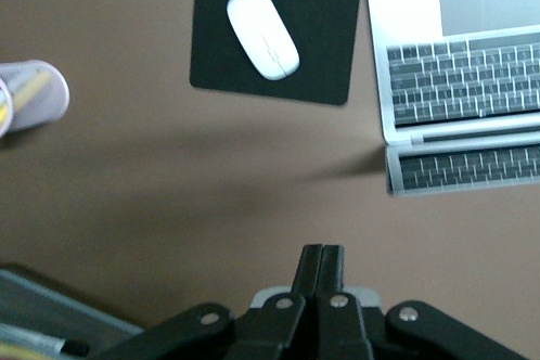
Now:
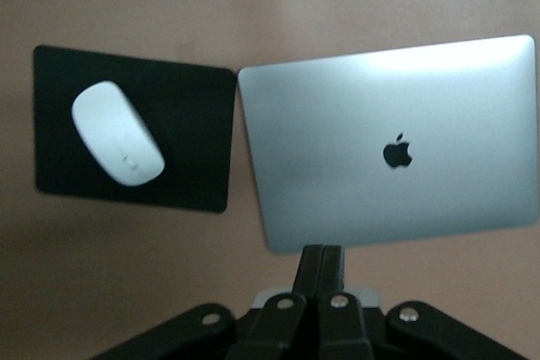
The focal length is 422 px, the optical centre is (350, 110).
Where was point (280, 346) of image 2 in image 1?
on the gripper
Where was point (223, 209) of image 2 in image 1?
[345, 102]
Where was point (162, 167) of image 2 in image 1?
[297, 63]
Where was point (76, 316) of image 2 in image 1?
[216, 198]
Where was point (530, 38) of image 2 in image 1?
out of view
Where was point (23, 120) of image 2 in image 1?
[185, 24]
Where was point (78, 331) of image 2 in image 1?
[217, 212]
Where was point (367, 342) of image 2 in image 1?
on the gripper
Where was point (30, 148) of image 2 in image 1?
[189, 47]
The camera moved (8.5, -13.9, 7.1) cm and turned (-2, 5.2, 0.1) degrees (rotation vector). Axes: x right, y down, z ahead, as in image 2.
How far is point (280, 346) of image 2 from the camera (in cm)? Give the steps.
In image 1: it moves with the camera, so can't triangulate
Depth by eye ≈ 9.3 cm
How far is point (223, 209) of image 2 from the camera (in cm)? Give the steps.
In image 1: (345, 102)
Lens distortion: small
Corrected for the turn = (345, 102) rotated by (2, -5.2, -0.1) degrees = (306, 87)
Parallax in y = 87 - 209 = -122 px
Pixels from centre = 87 - 110 = -23 px
Depth = (focal length · move down - pixels from centre · move ahead) / parallax = (422 · (-13.9) - (-23) · 7.1) / (-122) = (-5865.8 - (-163.3)) / (-122) = -5702.5 / (-122) = 46.7 cm
